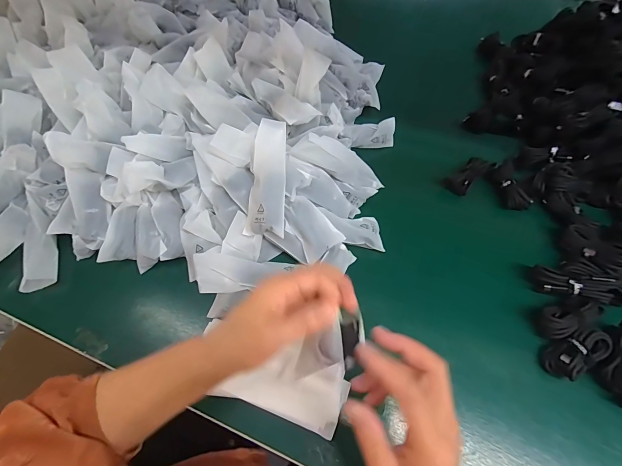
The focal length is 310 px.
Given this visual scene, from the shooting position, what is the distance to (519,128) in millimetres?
533

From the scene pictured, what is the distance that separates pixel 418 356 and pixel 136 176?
38.1 cm

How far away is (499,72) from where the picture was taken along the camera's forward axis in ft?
1.891

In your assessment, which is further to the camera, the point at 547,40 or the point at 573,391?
the point at 547,40

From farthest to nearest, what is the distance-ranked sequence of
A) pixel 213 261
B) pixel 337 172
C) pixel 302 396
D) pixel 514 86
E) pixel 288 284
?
pixel 514 86 → pixel 337 172 → pixel 213 261 → pixel 302 396 → pixel 288 284

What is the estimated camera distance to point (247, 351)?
0.799ft

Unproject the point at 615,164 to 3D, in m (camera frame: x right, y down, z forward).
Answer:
(0.427, -0.098, 0.466)

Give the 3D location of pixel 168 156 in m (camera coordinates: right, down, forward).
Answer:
(-0.212, -0.114, 0.444)

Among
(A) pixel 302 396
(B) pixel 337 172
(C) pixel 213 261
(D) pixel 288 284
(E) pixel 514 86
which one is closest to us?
(D) pixel 288 284

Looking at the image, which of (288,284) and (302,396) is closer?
(288,284)

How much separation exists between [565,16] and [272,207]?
64.9 cm

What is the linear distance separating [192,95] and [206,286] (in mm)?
282

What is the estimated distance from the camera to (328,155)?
16.94 inches

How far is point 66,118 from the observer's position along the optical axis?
439 mm

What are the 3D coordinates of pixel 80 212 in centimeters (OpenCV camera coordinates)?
(-32.3, -2.9, 41.6)

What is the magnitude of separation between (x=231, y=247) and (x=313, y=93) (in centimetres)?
25.1

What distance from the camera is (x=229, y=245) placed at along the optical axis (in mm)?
424

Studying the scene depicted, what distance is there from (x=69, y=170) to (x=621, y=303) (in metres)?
0.731

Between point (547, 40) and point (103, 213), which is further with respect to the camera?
point (547, 40)

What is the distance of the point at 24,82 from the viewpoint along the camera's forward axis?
501 mm

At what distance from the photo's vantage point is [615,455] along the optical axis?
1.199 ft

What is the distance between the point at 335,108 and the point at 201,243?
0.291m

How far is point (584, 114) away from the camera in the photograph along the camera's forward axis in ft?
1.614
